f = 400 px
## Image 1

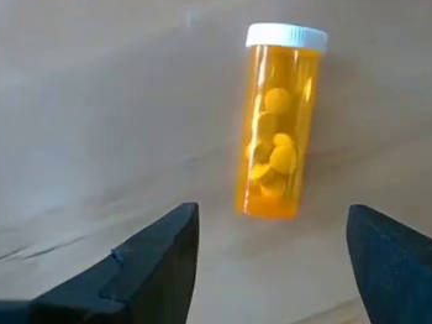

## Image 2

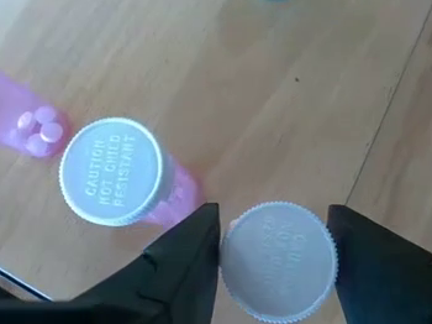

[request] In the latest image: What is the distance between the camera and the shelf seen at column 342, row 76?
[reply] 16.3 centimetres.
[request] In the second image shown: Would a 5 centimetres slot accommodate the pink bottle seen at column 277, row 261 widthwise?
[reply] Yes.
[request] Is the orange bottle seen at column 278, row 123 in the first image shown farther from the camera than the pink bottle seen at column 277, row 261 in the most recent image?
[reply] Yes.
